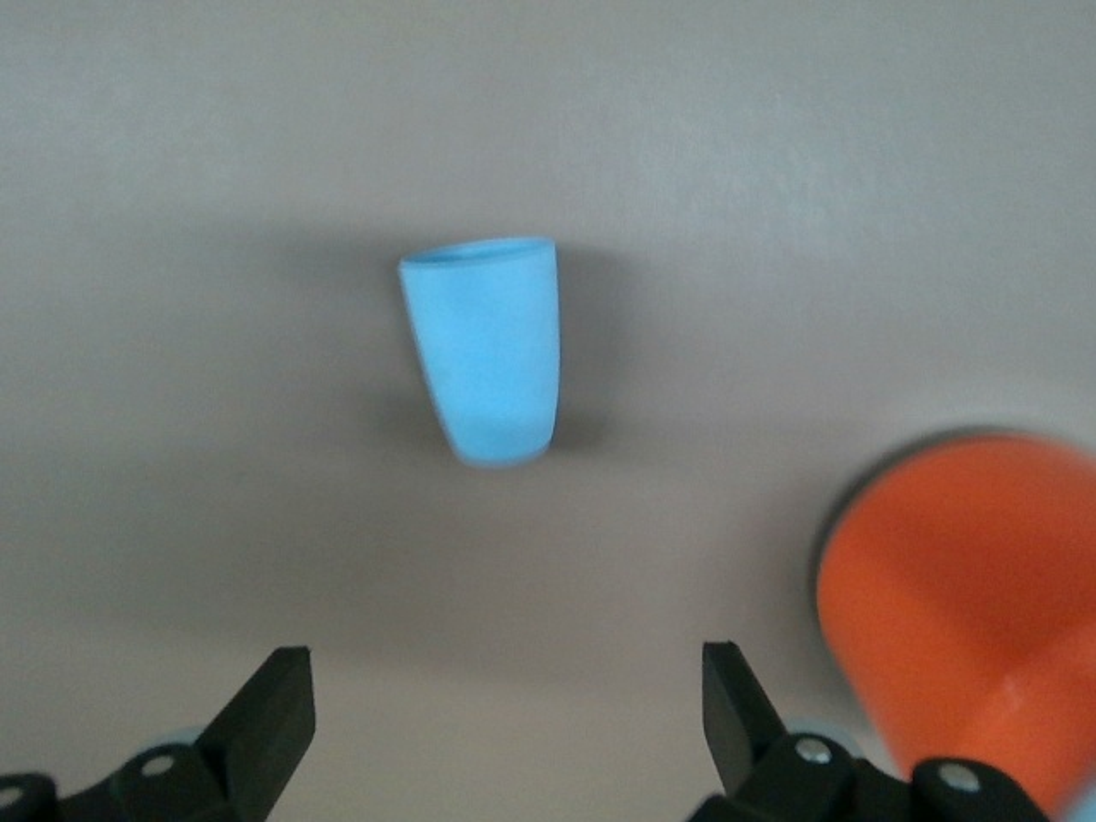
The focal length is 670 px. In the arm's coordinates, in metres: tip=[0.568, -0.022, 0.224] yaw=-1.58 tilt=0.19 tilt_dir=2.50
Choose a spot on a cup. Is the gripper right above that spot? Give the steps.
Cup: at (482, 300)
Spot straight below the gripper: (572, 413)
Gap right in the image ≈ -0.036 m
Gap up in the image ≈ 0.072 m
Image right, in the arm's axes = (cos(yaw), sin(yaw)) = (cos(-1.58), sin(-1.58)) = (-0.009, -1.000)
Image up, in the arm's axes = (-sin(yaw), cos(yaw)) = (1.000, -0.009)
Move = gap right × image right + gap up × image up = -0.036 × (-0.009, -1.000) + 0.072 × (1.000, -0.009) = (0.072, 0.035) m
New position = tip + move = (0.568, -0.022) + (0.072, 0.035) = (0.640, 0.013) m
Distance to move = √(0.072² + 0.035²) = 0.080 m
Lined up (within 0.02 m)? 0.080 ≥ 0.02, so no
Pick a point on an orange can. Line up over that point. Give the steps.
Orange can: at (956, 565)
Spot straight below the gripper: (572, 413)
Gap right in the image ≈ 0.170 m
Gap up in the image ≈ -0.037 m
Image right, in the arm's axes = (cos(yaw), sin(yaw)) = (cos(-1.58), sin(-1.58)) = (-0.009, -1.000)
Image up, in the arm's axes = (-sin(yaw), cos(yaw)) = (1.000, -0.009)
Move = gap right × image right + gap up × image up = 0.170 × (-0.009, -1.000) + (-0.037) × (1.000, -0.009) = (-0.039, -0.170) m
New position = tip + move = (0.568, -0.022) + (-0.039, -0.170) = (0.529, -0.192) m
Distance to move = √((-0.039)² + (-0.170)²) = 0.174 m
Lined up before moving (within 0.02 m)? 0.174 ≥ 0.02, so no
